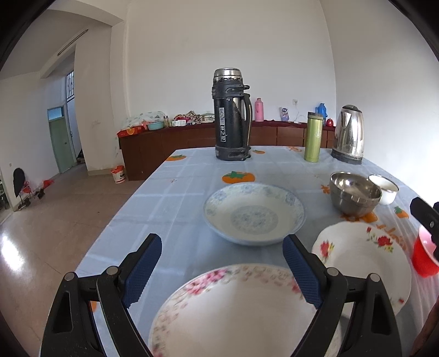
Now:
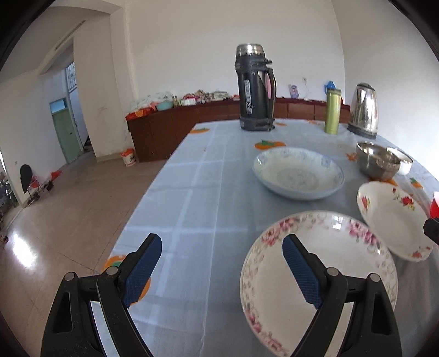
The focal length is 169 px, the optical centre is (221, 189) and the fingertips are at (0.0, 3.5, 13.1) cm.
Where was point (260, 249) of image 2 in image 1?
[182, 298]
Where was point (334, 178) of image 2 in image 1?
[295, 218]
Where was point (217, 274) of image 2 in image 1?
[147, 312]
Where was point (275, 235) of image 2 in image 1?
[202, 285]
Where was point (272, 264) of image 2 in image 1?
[195, 312]
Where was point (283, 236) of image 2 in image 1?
[211, 286]
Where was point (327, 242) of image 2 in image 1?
[264, 297]
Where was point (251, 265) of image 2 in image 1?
[169, 311]
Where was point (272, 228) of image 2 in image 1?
[197, 279]
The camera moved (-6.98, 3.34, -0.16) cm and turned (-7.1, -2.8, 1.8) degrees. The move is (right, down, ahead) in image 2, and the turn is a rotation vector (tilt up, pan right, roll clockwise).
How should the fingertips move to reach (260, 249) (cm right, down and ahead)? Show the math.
In image 1: (182, 298)
Lens distortion: too large to triangulate
Estimated depth ~ 16.3 cm
Right of the camera ~ 4.0 cm
Down from the camera ~ 6.2 cm
Offset = (right, down, depth) - fingertips = (4.0, 6.2, 16.3) - (0.0, 3.5, 13.1) = (4.0, 2.7, 3.2) cm
If I closed now, would that point be between the fingertips? no
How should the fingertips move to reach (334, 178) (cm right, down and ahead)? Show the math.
In image 1: (295, 218)
Lens distortion: too large to triangulate
Estimated depth ~ 26.4 cm
Right of the camera ~ 21.0 cm
Down from the camera ~ -2.1 cm
Offset = (right, down, depth) - fingertips = (21.0, -2.1, 26.4) - (0.0, 3.5, 13.1) = (21.0, -5.6, 13.3) cm
If I closed now, would that point be between the fingertips? no
